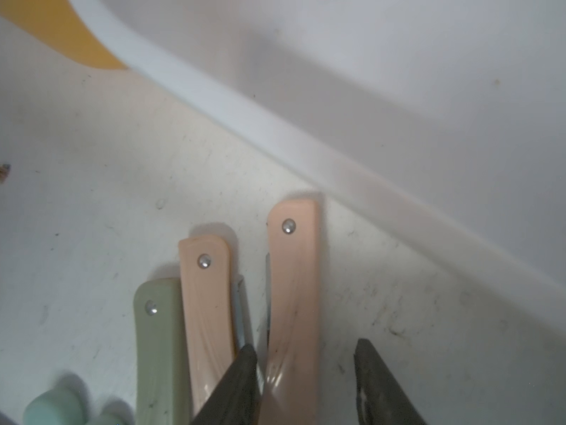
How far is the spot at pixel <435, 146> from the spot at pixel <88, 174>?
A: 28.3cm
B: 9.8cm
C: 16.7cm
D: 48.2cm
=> C
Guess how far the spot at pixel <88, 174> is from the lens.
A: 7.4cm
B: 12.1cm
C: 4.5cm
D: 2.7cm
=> B
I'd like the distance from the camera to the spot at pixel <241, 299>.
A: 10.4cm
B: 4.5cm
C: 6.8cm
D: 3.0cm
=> A
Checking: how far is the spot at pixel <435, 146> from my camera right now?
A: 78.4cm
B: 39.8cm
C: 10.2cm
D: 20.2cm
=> C
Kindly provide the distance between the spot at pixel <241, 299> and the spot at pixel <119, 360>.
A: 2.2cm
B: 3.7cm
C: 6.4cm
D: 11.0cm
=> C
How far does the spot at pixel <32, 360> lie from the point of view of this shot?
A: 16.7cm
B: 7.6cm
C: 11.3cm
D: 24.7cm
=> C
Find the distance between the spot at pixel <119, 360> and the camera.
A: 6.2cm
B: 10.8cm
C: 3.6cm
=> B
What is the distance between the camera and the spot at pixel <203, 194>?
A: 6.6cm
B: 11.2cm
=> B
